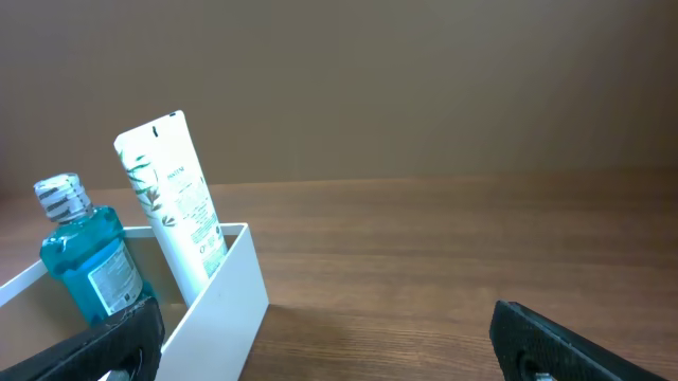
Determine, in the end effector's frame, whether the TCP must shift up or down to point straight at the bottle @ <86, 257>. To aim directly at the bottle @ <86, 257>, the end effector must shift, in its own frame, down.
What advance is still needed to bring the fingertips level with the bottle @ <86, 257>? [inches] Ignoring sideways offset, the bottle @ <86, 257> is ahead of the fingertips along the approach axis by 6.5 inches.
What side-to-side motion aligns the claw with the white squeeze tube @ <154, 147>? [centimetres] Compared with the fingertips, the white squeeze tube @ <154, 147> sits off to the side by 13.3 centimetres to the left.
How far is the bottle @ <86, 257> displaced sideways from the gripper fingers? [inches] The horizontal offset in the image from the tool tip to the bottle @ <86, 257> is 8.3 inches to the left.
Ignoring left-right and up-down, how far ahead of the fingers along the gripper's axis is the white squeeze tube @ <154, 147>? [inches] The fingertips would come level with the white squeeze tube @ <154, 147> after a forward move of 6.5 inches.
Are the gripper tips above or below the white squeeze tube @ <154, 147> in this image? In the image, the gripper tips are below the white squeeze tube @ <154, 147>.
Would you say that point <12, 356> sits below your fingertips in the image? Yes.
